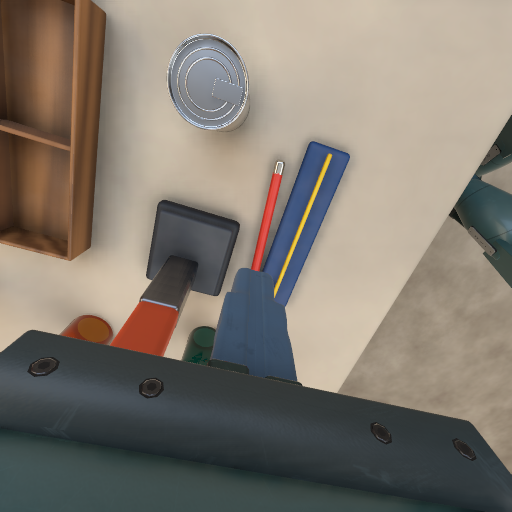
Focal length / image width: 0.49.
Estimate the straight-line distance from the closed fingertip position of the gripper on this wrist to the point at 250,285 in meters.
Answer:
0.022

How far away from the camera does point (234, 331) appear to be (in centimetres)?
9.5

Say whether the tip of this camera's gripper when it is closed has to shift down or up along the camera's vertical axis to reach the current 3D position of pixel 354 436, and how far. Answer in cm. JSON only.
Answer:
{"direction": "down", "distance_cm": 2.1}

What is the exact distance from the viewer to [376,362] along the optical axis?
1.606m

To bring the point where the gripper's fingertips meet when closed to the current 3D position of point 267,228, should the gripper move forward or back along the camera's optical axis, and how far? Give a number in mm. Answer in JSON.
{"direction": "forward", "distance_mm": 240}

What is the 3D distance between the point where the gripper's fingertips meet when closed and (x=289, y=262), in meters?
0.271

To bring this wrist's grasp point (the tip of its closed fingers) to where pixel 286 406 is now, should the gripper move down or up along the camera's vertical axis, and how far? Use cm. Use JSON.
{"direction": "down", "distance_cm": 1.6}

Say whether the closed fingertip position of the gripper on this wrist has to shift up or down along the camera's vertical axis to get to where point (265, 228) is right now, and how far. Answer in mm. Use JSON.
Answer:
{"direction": "up", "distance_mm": 57}

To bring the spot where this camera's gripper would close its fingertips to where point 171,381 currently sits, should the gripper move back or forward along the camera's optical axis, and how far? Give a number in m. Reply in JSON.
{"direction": "back", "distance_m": 0.096}

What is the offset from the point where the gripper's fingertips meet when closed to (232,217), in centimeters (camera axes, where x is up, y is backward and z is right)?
(7.4, -24.6, -3.3)

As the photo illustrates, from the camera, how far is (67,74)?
316mm

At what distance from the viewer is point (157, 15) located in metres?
0.301

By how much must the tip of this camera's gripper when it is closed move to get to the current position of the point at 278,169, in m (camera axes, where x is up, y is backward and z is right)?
(0.133, -0.205, 0.033)

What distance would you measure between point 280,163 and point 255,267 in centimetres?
15.9

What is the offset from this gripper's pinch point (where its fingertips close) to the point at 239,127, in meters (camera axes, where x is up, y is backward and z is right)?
(0.185, -0.197, -0.019)

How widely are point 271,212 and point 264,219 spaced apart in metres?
0.014

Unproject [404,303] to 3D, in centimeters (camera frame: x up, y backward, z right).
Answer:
(-25.6, -143.2, 80.1)

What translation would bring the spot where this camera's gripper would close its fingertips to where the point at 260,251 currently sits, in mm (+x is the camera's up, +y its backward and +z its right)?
(24, -254, 10)

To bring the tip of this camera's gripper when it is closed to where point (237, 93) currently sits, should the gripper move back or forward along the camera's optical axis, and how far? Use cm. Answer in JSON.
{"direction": "forward", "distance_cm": 7.1}
